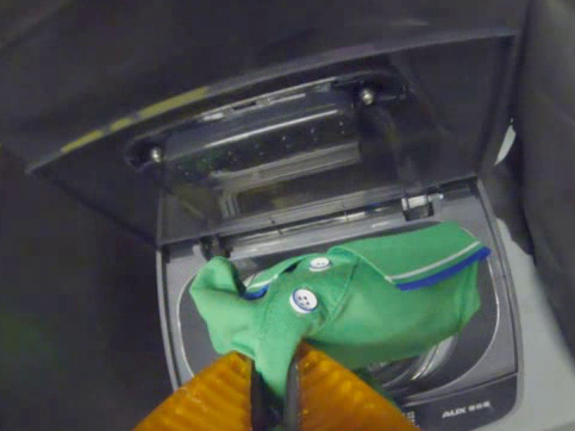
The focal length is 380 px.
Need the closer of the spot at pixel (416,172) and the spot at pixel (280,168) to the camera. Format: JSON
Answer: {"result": "spot at pixel (280,168)"}
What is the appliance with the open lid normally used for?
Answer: It is normally used for washing clothes and other fabrics.
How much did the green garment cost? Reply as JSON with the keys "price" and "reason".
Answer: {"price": null, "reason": "The photo doesn't show what the garment cost, so I can't tell."}
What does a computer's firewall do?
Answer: It monitors network traffic and blocks connections that its rules don't allow.
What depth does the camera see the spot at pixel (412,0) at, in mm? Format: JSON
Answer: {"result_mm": 517}
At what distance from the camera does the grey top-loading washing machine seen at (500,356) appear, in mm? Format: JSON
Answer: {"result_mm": 323}
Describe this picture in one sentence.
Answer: A gripper with orange fingers holds a green garment with white buttons and blue and white trim over an open top-loading washing machine.
